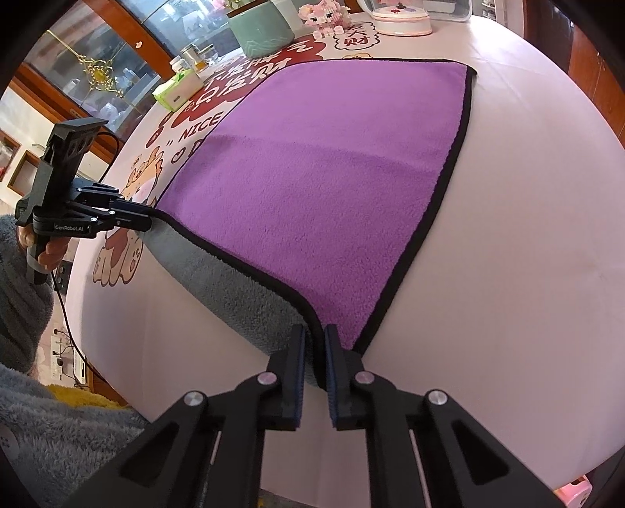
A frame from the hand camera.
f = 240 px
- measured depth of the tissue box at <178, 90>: 0.358 m
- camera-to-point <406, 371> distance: 0.116 m
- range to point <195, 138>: 0.286 m
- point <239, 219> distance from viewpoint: 0.186 m
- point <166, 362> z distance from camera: 0.178 m
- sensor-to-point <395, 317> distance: 0.128 m
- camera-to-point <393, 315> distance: 0.128 m
